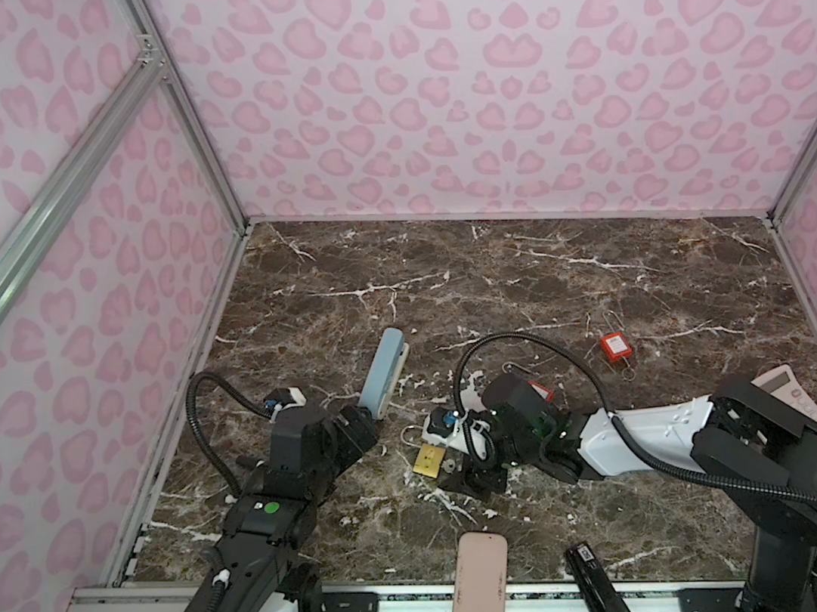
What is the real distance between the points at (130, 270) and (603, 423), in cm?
77.4
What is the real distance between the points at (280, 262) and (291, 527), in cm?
66.3
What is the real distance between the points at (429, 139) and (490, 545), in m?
0.73
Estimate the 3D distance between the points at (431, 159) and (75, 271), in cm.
63.3
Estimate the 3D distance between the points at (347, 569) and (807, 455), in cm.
61.9
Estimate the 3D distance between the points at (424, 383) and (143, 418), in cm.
46.6
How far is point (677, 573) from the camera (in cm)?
78.9
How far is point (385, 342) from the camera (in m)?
0.96
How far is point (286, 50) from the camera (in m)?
0.97
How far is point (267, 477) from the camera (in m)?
0.65
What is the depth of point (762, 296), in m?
1.10
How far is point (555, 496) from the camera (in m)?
0.86
